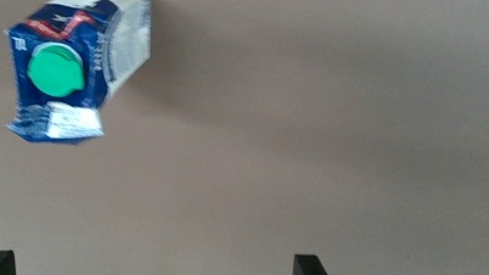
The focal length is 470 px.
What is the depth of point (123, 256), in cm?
58.7
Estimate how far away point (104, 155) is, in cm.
53.8
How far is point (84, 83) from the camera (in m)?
0.305
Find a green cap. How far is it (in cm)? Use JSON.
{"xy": [56, 74], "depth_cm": 29.8}
